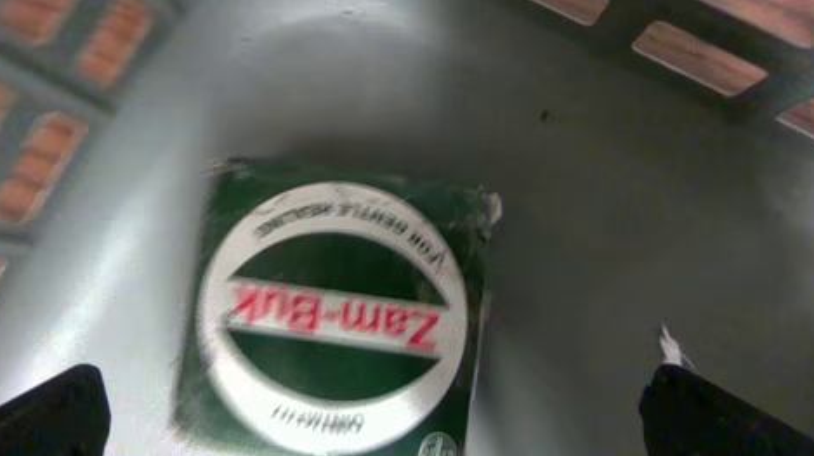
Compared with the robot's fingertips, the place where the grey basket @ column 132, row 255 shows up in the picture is higher.
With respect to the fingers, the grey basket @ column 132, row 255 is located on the left.
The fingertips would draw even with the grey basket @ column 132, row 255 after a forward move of 4.7 cm.
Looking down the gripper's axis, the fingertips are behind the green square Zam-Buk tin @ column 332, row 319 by 2.1 cm.
